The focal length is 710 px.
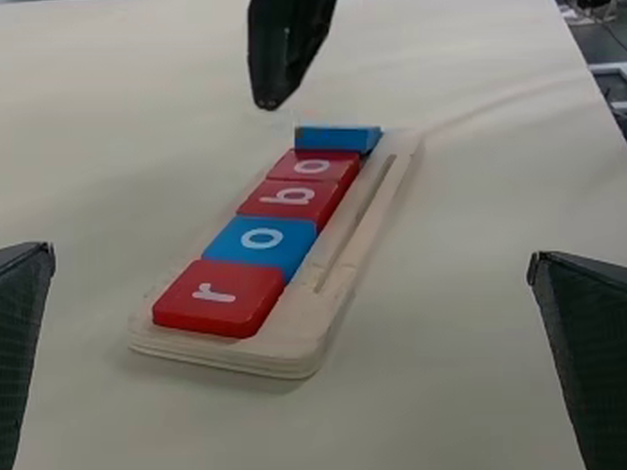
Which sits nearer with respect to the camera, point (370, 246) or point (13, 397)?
point (13, 397)

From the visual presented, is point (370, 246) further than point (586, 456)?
Yes

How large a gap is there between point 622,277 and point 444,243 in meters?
0.168

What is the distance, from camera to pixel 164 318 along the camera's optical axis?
0.213 m

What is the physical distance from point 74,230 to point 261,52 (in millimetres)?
108

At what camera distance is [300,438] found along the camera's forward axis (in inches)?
6.90

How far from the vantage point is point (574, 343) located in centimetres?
9.4

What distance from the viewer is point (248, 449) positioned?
173 mm

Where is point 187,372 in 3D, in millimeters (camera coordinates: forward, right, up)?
(200, -36, -40)

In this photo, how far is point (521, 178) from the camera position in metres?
0.296

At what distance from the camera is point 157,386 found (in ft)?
0.644

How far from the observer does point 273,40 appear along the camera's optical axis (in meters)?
0.286

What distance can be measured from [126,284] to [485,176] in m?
0.153

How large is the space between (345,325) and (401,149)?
0.125 meters

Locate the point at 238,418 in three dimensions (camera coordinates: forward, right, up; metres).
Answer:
(0.183, -0.020, -0.048)

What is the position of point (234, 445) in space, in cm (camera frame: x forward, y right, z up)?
(17.4, -2.0, -5.2)

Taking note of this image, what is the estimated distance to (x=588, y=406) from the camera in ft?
0.295

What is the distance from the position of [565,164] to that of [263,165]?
13.1cm

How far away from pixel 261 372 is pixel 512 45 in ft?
1.130

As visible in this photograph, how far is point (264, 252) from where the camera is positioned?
0.237 metres
